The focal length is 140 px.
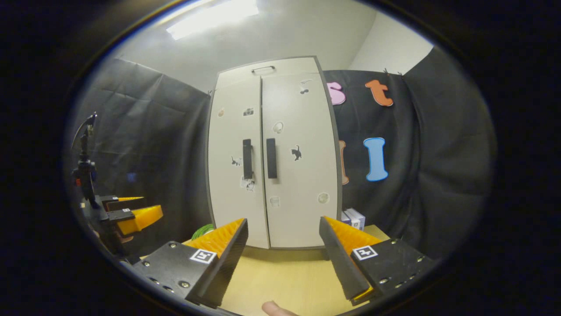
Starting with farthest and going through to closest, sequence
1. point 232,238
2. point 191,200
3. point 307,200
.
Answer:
point 191,200, point 307,200, point 232,238

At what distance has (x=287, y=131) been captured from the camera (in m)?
0.48

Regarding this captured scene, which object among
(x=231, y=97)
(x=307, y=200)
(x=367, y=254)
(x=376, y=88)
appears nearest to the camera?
(x=367, y=254)

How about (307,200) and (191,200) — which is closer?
(307,200)

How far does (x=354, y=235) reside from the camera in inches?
3.61

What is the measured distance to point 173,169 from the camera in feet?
2.77

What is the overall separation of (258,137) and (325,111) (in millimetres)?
264

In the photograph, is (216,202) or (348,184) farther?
(348,184)

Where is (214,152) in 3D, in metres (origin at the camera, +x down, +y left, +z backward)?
(-0.040, 0.275, -0.530)

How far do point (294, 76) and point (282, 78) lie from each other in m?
0.06

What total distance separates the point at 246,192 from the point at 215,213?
19.2 cm

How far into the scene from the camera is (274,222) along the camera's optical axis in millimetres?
472

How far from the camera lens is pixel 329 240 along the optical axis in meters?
0.10

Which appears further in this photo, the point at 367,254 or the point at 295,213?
the point at 295,213

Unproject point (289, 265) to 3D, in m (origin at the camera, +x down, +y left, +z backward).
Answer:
(0.520, -0.033, -0.461)

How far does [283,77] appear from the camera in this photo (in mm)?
504

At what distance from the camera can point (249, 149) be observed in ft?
1.58

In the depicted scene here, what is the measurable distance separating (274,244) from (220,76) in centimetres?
92.8

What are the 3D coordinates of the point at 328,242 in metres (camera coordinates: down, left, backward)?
(0.086, -0.044, -0.105)

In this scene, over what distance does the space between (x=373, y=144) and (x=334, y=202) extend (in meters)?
0.59

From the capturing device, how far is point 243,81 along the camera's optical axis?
52.8 cm

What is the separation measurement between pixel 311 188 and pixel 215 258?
417mm

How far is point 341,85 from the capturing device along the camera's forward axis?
83.1cm
